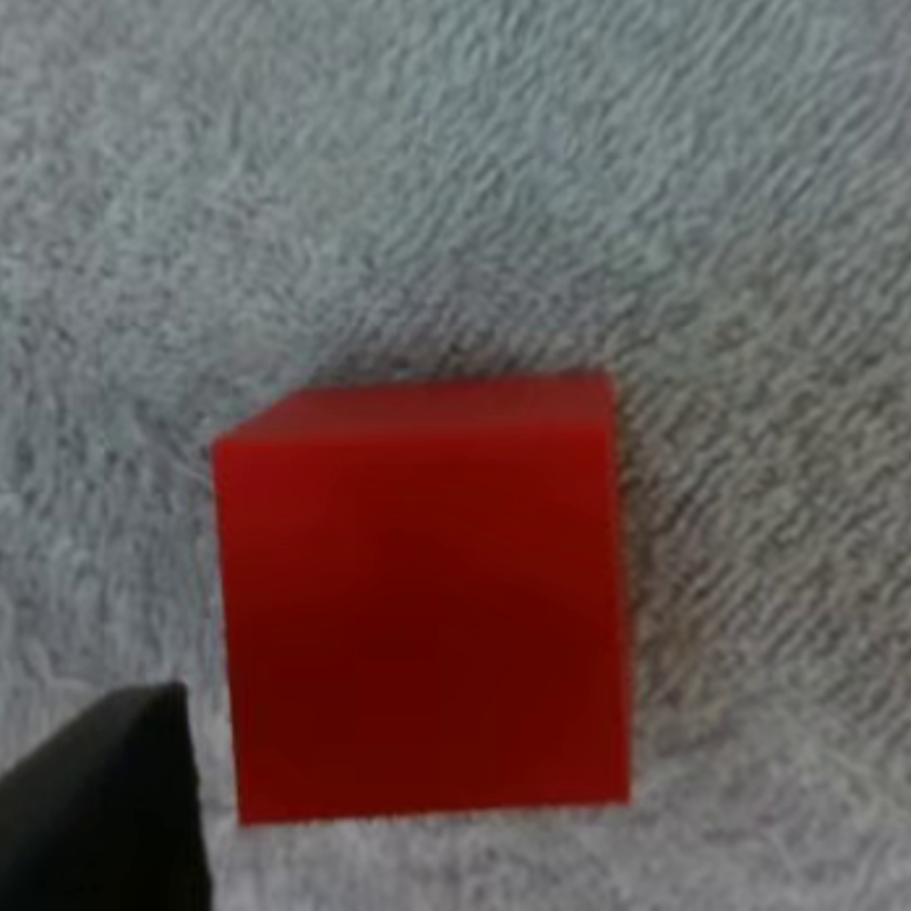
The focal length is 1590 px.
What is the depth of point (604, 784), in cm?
15.5
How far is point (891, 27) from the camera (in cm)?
18.7
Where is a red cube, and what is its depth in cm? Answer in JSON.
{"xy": [424, 533], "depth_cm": 15.1}
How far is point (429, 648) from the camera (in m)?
0.152
